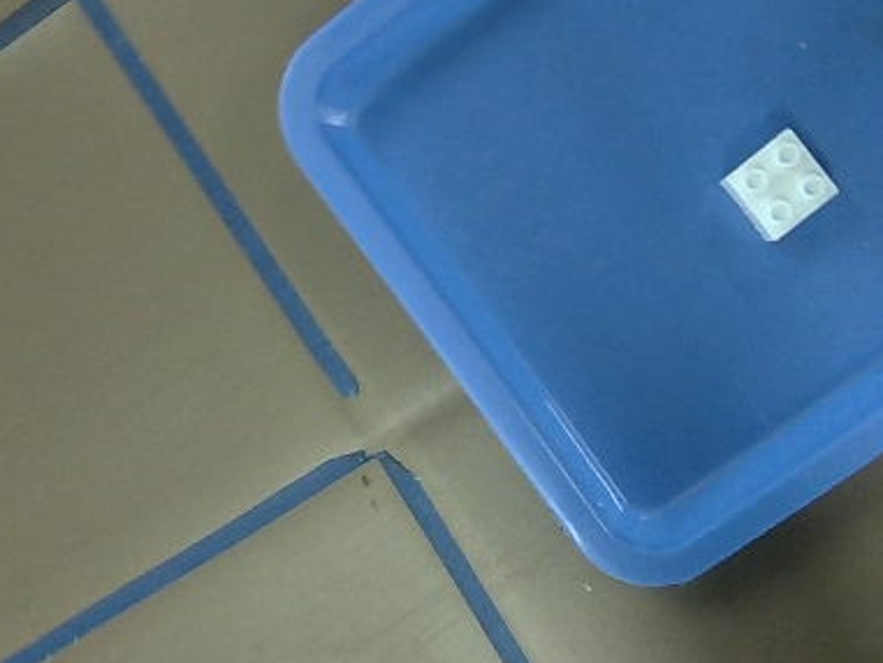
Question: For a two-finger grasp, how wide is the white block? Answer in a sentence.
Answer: A gripper closing on the white block needs an opening of about 34 millimetres.

